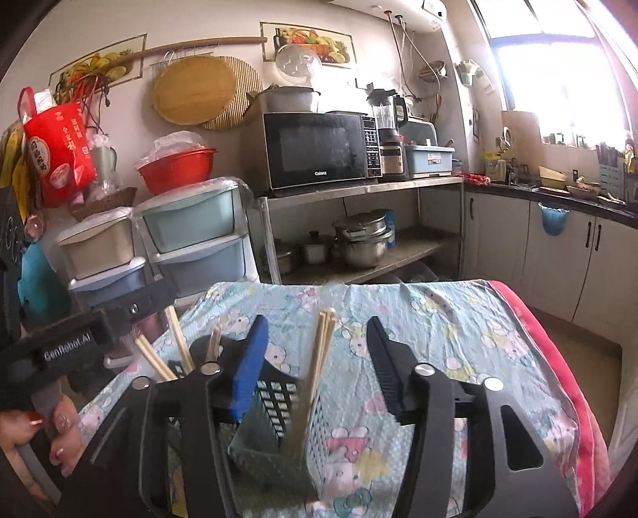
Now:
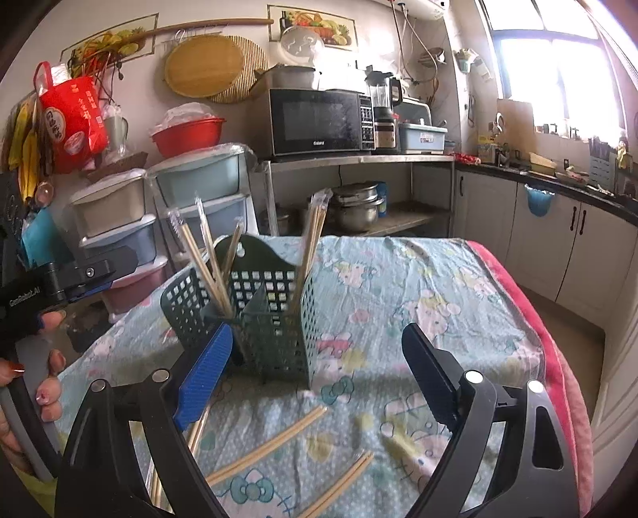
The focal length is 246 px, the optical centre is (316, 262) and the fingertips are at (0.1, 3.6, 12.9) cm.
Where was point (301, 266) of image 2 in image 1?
[305, 380]
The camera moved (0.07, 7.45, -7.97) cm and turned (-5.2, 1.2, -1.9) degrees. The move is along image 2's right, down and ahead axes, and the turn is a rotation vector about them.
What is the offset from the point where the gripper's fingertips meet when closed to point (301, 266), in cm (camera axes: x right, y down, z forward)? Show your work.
Match in image 1: (305, 380)
Lens distortion: too large to triangulate
Depth by eye: about 25.8 cm
Right of the camera = (x - centre x) * depth / focal length = (301 - 316) * 25.8 / 246 = -1.6 cm
Down from the camera = (y - centre y) * depth / focal length = (266 - 262) * 25.8 / 246 = 0.4 cm
From the fingertips = (right, down, depth) - fingertips = (-1.6, 0.4, 25.8) - (0.1, 3.6, 12.9) = (-1.7, -3.2, 12.9) cm
Is that point where the fingertips would close? no
